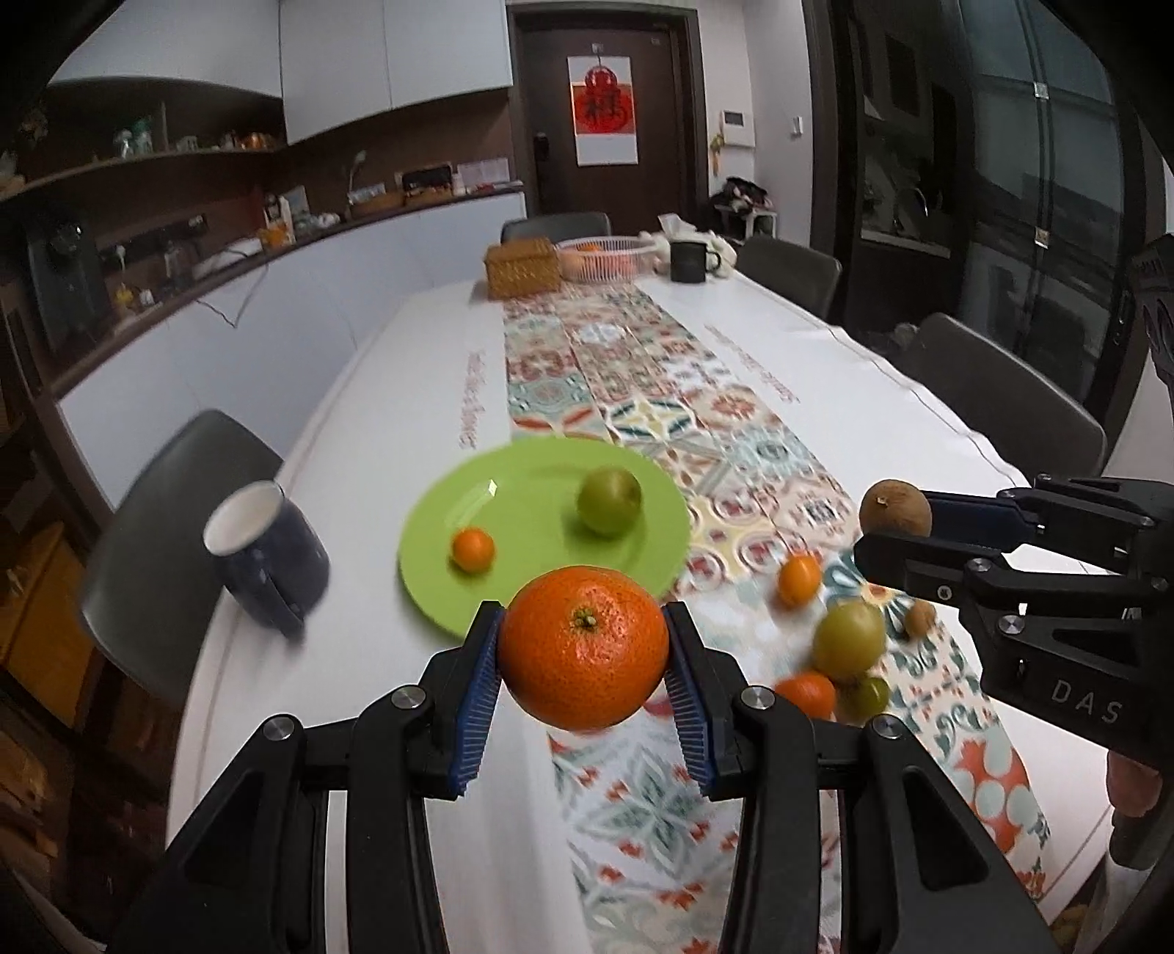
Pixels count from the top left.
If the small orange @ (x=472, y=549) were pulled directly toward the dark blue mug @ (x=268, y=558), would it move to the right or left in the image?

Left.

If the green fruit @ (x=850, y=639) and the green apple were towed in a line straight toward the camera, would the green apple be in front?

No.

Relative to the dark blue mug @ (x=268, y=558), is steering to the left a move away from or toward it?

Toward.

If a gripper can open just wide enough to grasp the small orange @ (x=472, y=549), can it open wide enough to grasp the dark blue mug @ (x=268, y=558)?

No.

